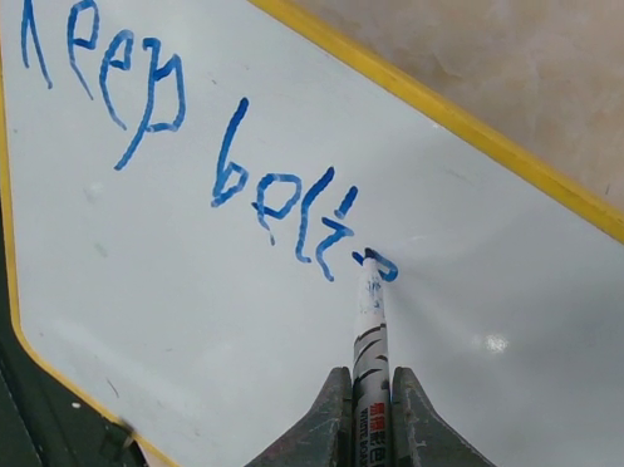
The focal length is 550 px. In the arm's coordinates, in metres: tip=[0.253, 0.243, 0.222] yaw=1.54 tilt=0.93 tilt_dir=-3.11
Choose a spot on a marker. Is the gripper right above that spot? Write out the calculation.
Marker: at (368, 370)
Going straight down, the gripper lands at: (414, 356)
Offset right in the picture: about 0.000 m
Offset up in the picture: about 0.003 m
Picture right, in the arm's axes = (cos(yaw), sin(yaw)) = (cos(1.54), sin(1.54)) = (0.031, 1.000)
Picture up, in the arm's axes = (-sin(yaw), cos(yaw)) = (-1.000, 0.031)
Move = offset right * picture right + offset up * picture up = 0.000 * (0.031, 1.000) + 0.003 * (-1.000, 0.031) = (-0.003, 0.000) m
New position = tip + move = (0.253, 0.243) + (-0.003, 0.000) = (0.250, 0.243) m
Distance to move = sqrt((-0.003)^2 + 0.000^2) = 0.003 m
Lined up (within 0.02 m)? 0.003 < 0.02, so yes
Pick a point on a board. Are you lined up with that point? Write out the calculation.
Board: at (227, 151)
Going straight down, the gripper lands at: (414, 356)
Offset right in the picture: about -0.059 m
Offset up in the picture: about 0.079 m
Picture right, in the arm's axes = (cos(yaw), sin(yaw)) = (cos(1.54), sin(1.54)) = (0.031, 1.000)
Picture up, in the arm's axes = (-sin(yaw), cos(yaw)) = (-1.000, 0.031)
Move = offset right * picture right + offset up * picture up = -0.059 * (0.031, 1.000) + 0.079 * (-1.000, 0.031) = (-0.081, -0.057) m
New position = tip + move = (0.253, 0.243) + (-0.081, -0.057) = (0.172, 0.186) m
Distance to move = sqrt((-0.081)^2 + (-0.057)^2) = 0.099 m
Lined up (within 0.02 m)? 0.099 >= 0.02, so no
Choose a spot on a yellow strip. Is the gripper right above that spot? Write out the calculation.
Yellow strip: at (383, 74)
Going straight down, the gripper lands at: (414, 356)
Offset right in the picture: about 0.000 m
Offset up in the picture: about 0.089 m
Picture right, in the arm's axes = (cos(yaw), sin(yaw)) = (cos(1.54), sin(1.54)) = (0.031, 1.000)
Picture up, in the arm's axes = (-sin(yaw), cos(yaw)) = (-1.000, 0.031)
Move = offset right * picture right + offset up * picture up = 0.000 * (0.031, 1.000) + 0.089 * (-1.000, 0.031) = (-0.089, 0.003) m
New position = tip + move = (0.253, 0.243) + (-0.089, 0.003) = (0.164, 0.246) m
Distance to move = sqrt((-0.089)^2 + 0.003^2) = 0.089 m
Lined up (within 0.02 m)? 0.089 >= 0.02, so no
